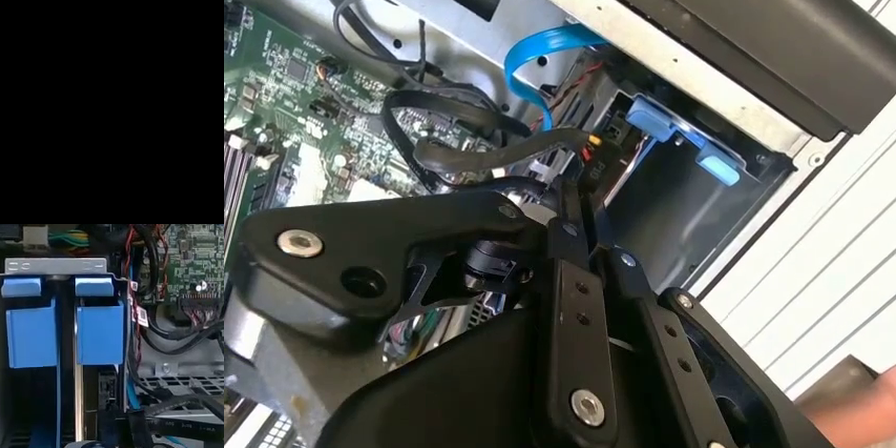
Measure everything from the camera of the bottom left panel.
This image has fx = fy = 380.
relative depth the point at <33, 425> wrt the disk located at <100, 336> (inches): 4
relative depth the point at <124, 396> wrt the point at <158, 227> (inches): -2
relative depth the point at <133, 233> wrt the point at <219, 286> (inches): -3
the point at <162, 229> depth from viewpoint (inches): 10
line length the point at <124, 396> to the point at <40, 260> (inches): 3
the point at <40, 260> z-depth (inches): 6
